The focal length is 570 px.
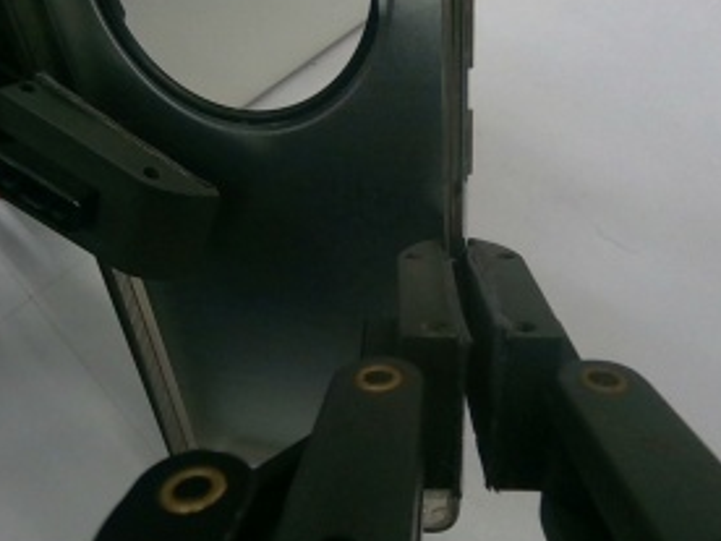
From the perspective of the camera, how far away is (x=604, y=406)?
62 millimetres

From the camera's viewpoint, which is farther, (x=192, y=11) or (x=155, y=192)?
(x=192, y=11)

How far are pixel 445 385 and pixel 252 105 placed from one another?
0.28m

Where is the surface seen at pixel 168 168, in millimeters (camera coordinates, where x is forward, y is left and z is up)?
(99, 32, 17)

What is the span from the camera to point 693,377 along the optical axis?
20.1 cm

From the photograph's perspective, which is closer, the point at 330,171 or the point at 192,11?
the point at 330,171

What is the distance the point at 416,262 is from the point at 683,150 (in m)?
0.23

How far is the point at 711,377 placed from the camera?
0.20 m

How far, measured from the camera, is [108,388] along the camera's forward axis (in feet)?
0.81

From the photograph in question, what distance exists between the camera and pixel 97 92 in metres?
0.10

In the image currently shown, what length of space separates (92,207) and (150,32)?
187 mm

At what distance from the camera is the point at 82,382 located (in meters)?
0.25

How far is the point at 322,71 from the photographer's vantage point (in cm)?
33.5

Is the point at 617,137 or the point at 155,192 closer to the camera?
the point at 155,192

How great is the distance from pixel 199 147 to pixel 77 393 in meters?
0.18

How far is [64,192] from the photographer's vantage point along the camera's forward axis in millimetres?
103

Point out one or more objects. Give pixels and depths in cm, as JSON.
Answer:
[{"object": "case", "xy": [296, 249], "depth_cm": 11.1}]

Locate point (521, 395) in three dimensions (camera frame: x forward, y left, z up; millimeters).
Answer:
(72, -21, -16)
